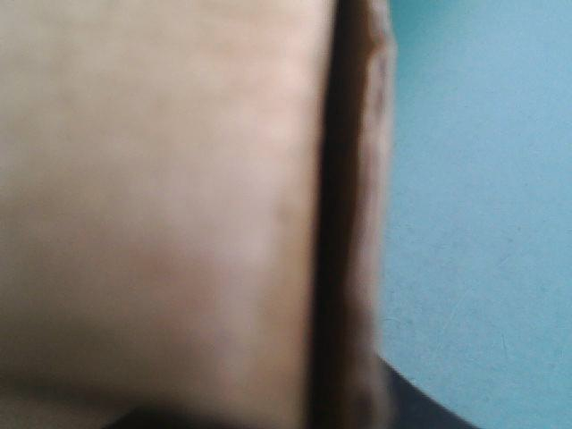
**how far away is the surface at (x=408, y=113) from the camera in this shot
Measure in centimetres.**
Approx. 26.9 cm

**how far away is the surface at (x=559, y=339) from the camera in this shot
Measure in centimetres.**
Approx. 20.5 cm

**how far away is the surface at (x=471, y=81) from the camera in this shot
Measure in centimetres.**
Approx. 28.3 cm

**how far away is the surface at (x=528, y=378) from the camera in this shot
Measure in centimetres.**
Approx. 19.7 cm

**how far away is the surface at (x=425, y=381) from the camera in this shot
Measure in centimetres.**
Approx. 19.4 cm

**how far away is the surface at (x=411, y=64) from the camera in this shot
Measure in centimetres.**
Approx. 28.9 cm

